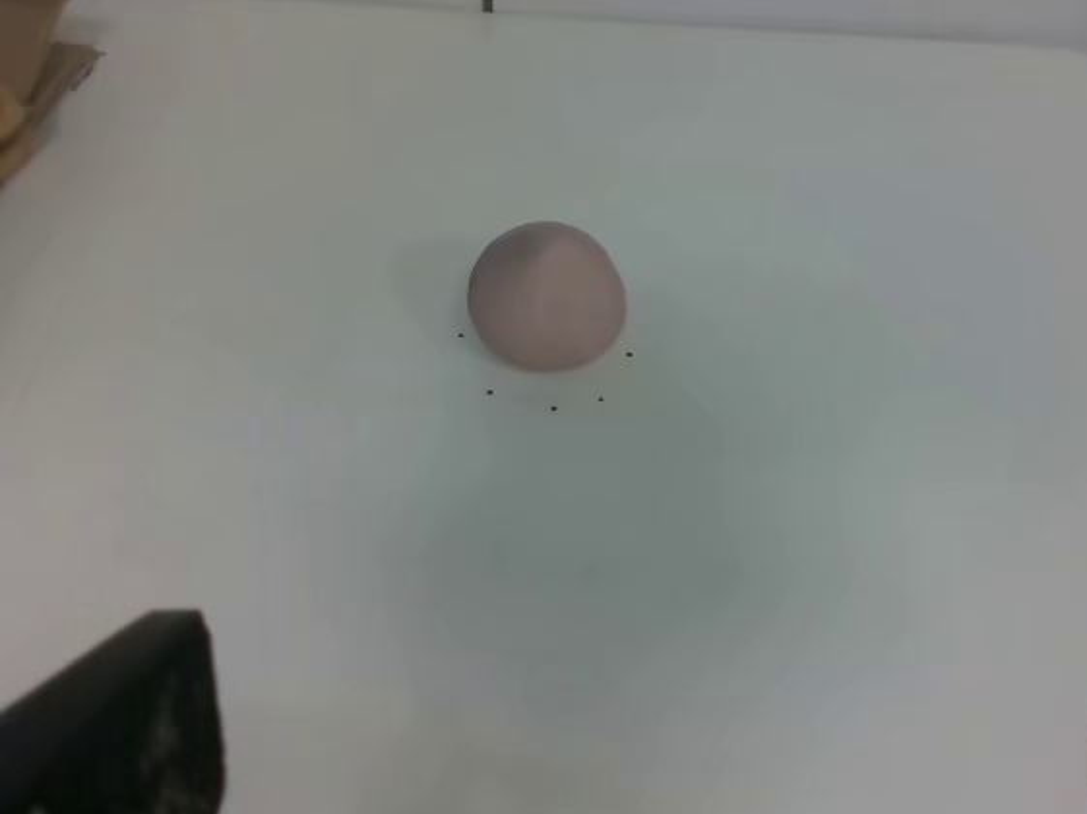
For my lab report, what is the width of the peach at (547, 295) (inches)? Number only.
3
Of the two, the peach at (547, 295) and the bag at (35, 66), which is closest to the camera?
peach
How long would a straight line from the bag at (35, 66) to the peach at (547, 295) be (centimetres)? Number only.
31
